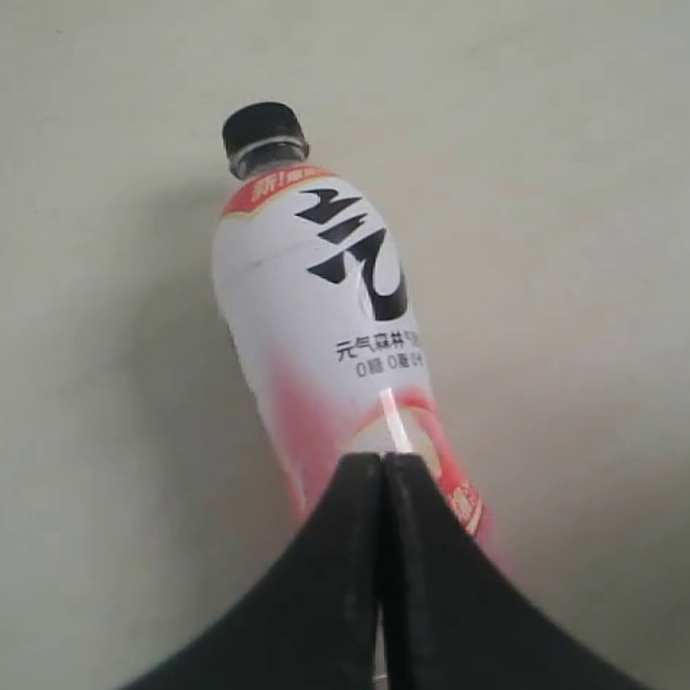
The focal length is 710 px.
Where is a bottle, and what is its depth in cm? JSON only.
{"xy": [308, 274], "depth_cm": 22.3}
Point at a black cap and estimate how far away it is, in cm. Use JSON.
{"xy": [265, 119], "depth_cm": 26.1}
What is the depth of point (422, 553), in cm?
8.5
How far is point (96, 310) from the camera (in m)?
0.291
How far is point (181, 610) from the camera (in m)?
0.258
